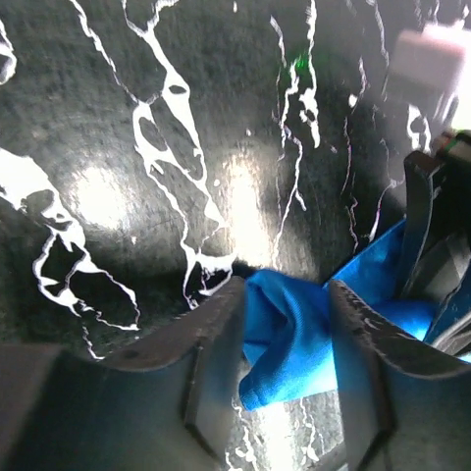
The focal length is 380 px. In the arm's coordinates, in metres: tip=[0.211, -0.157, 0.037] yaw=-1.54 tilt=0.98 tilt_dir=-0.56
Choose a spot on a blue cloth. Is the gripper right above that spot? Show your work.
Blue cloth: at (287, 347)
Going straight down, the gripper lands at: (252, 278)
Gap right in the picture ≈ 0.002 m
Gap up in the picture ≈ -0.025 m
Picture right, in the arm's axes = (cos(yaw), sin(yaw)) = (cos(-1.54), sin(-1.54)) = (0.031, -1.000)
Picture up, in the arm's axes = (-sin(yaw), cos(yaw)) = (1.000, 0.031)
Move = gap right × picture right + gap up × picture up = 0.002 × (0.031, -1.000) + (-0.025) × (1.000, 0.031) = (-0.025, -0.003) m
Target = tip + move = (0.211, -0.157) + (-0.025, -0.003) = (0.186, -0.160) m
Length of the move = √((-0.025)² + (-0.003)²) = 0.025 m
Lined up (within 0.02 m)? 0.025 ≥ 0.02, so no
